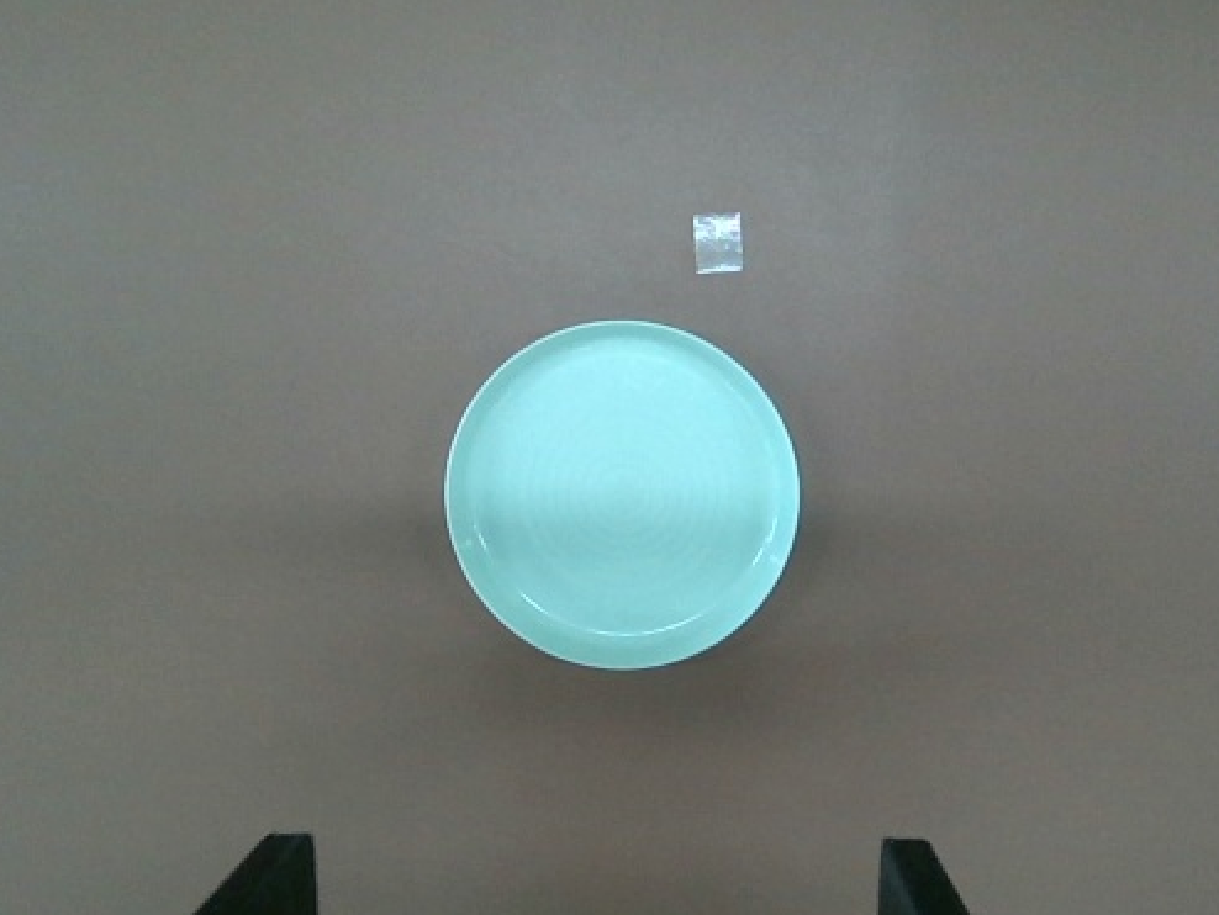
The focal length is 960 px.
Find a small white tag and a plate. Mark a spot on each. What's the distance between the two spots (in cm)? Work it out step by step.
Small white tag: at (716, 230), depth ≈ 49.2 cm
Plate: at (623, 489), depth ≈ 51.0 cm
Difference in the image plane ≈ 14.2 cm
Depth difference = 51.0 − 49.2 = 1.8 cm
Total distance = √(difference in the image plane² + depth difference²) = √(14.2² + 1.8²) = 14.3 cm
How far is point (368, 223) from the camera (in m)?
0.492
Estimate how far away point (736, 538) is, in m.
0.512
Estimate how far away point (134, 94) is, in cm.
48.1
